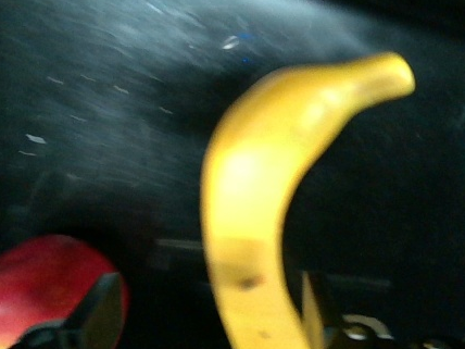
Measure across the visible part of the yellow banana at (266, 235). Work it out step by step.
Actual size ≈ 13.0 cm
Endpoints: (229, 338), (330, 65)
Apparent size = √((330 - 229)² + (338 - 65)²) = 291 px
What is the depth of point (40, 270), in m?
0.175
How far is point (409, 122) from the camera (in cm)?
19.9
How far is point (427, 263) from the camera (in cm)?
21.8
